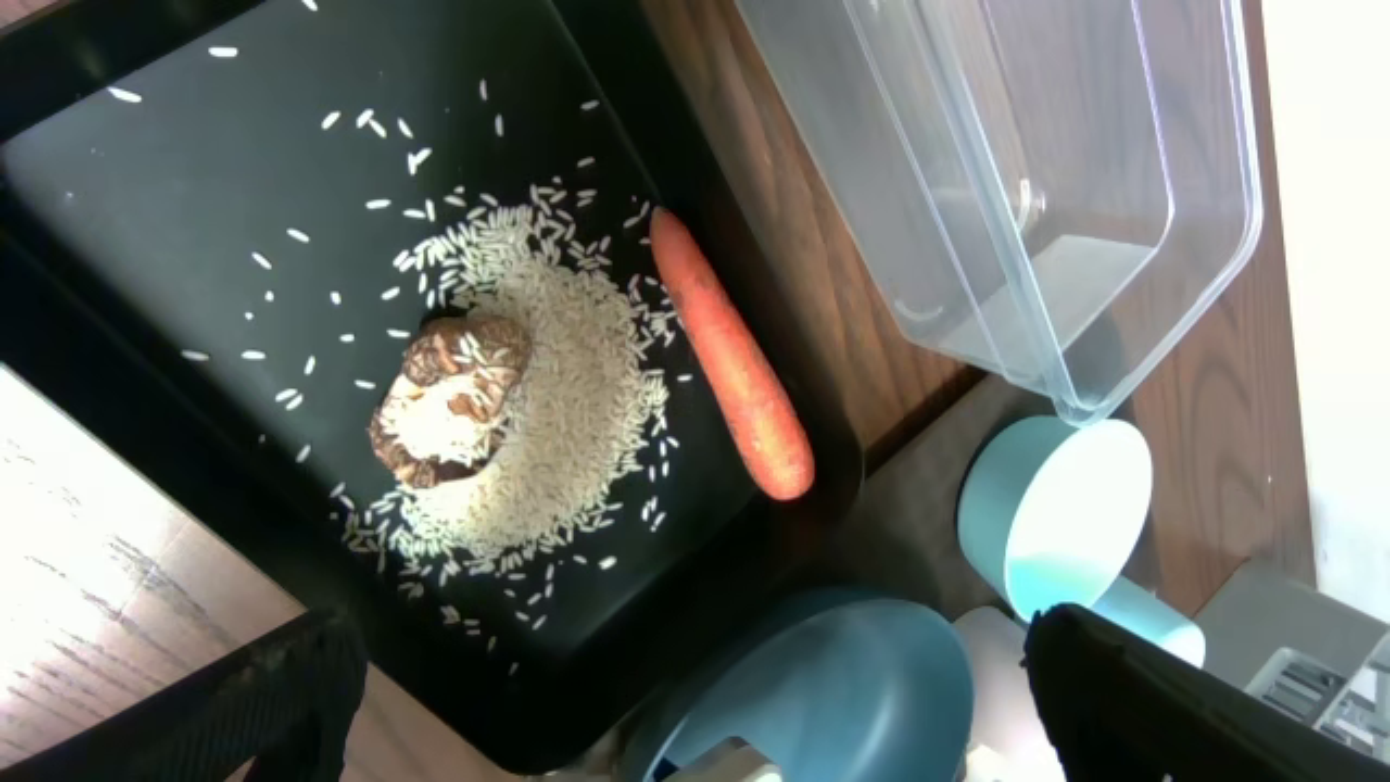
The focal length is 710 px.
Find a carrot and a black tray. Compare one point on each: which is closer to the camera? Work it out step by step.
Carrot: pixel (754, 405), depth ≈ 28.7 cm
Black tray: pixel (161, 185), depth ≈ 19.8 cm
Compare the depths: 19.8 < 28.7
Closer to the camera: black tray
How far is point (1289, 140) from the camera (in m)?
0.46
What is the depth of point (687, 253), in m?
0.26
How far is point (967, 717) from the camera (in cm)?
37.6
